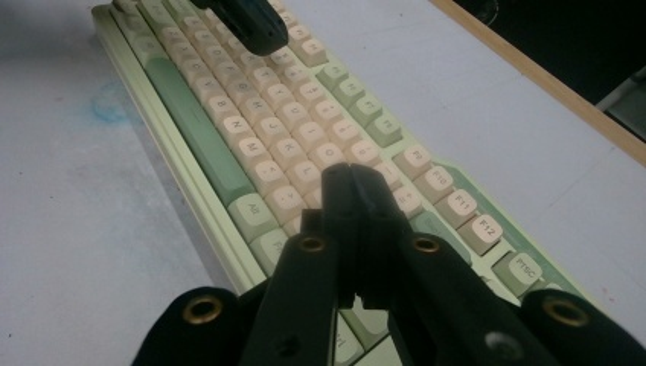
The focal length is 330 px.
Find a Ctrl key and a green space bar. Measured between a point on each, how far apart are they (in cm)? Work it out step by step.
Ctrl key: pixel (517, 270), depth ≈ 16.8 cm
Green space bar: pixel (224, 174), depth ≈ 17.3 cm
Difference across the image ≈ 15.9 cm
Depth difference = 17.3 - 16.8 = 0.5 cm
Straight-line distance = sqrt(difference across the image^2 + depth difference^2) = sqrt(15.9^2 + 0.5^2) = 15.9 cm
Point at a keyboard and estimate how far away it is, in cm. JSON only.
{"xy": [255, 118], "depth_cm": 20.2}
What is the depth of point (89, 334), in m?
0.14
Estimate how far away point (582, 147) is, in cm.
32.0
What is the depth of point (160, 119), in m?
0.19
